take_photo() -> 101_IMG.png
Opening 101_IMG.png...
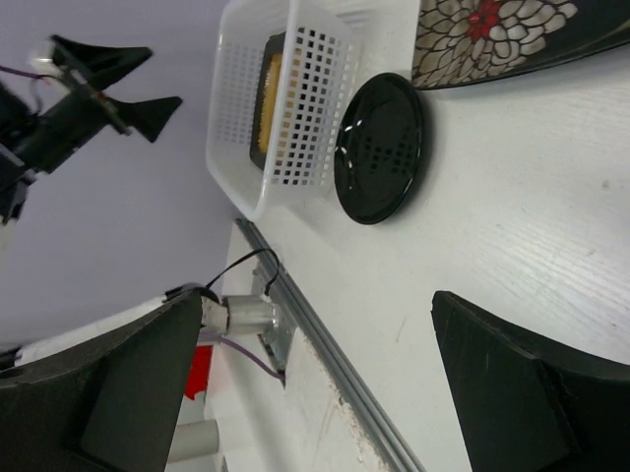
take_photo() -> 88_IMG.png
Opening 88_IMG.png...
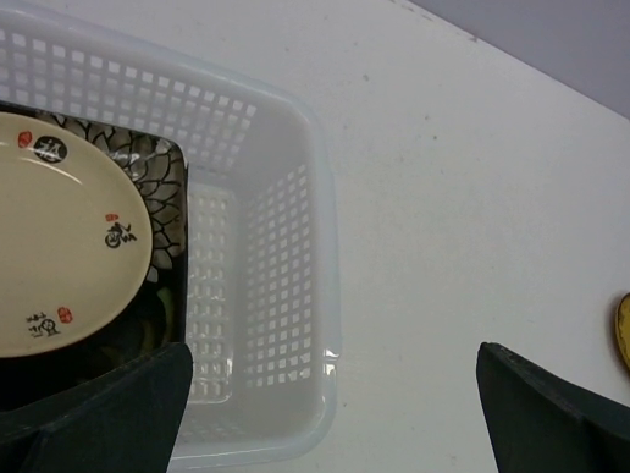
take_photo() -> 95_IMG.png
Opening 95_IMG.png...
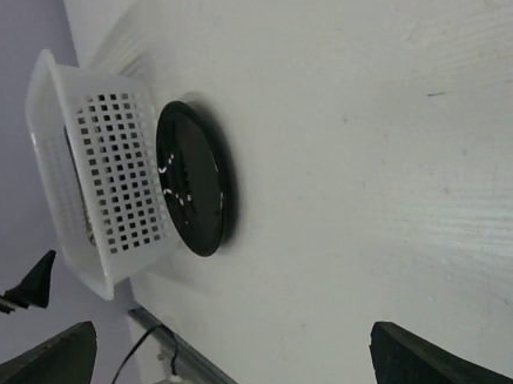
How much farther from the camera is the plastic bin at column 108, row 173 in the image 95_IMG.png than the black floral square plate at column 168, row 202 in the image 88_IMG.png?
0.155 m.
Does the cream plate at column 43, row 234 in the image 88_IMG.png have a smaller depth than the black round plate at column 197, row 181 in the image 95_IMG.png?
Yes.
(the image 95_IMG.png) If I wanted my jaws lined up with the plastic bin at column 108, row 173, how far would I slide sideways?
Left: 0.128 m.
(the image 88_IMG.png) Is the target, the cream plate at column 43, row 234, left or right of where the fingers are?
Left.
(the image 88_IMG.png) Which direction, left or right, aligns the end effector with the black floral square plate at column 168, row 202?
Left.
